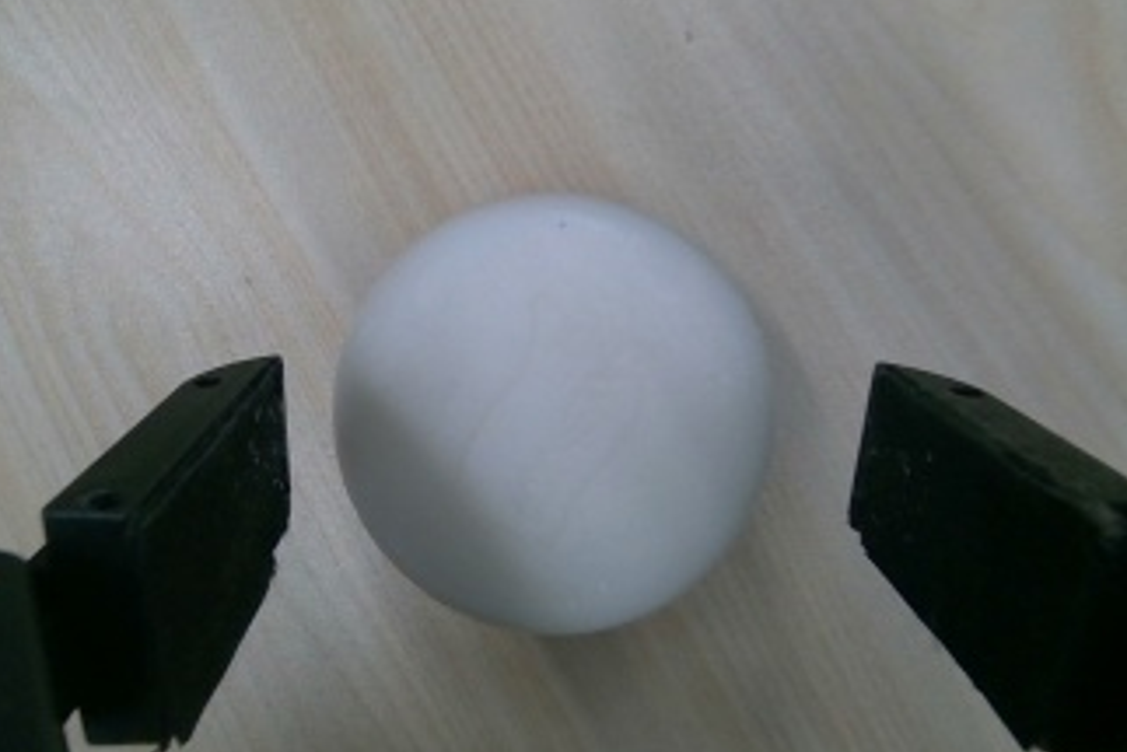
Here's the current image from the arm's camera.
The white ball measures 2.4 inches across.
The white ball is at a depth of 4.2 inches.
